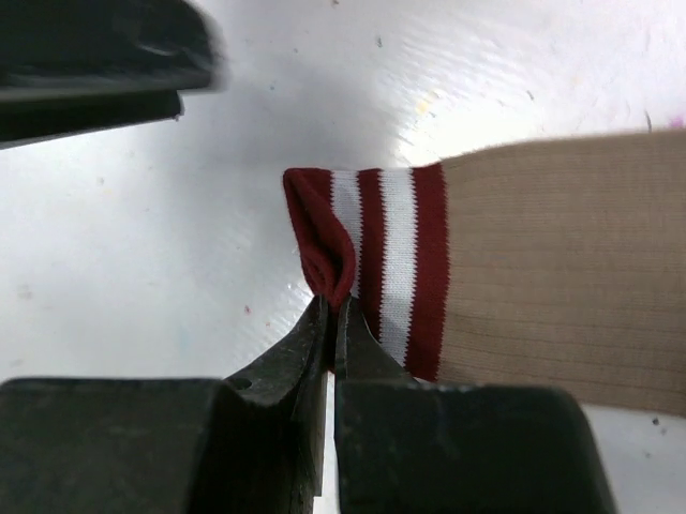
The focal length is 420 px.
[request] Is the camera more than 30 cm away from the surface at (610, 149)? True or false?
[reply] false
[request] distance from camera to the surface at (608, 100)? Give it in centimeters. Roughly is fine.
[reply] That's 13 cm.
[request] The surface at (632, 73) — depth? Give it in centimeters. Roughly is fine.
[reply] Around 12 cm.
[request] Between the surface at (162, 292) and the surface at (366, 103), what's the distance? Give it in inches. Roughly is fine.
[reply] Roughly 5 in.
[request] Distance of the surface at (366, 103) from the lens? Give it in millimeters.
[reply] Estimated at 156 mm.
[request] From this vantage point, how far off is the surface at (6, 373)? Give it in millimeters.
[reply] Its depth is about 234 mm.
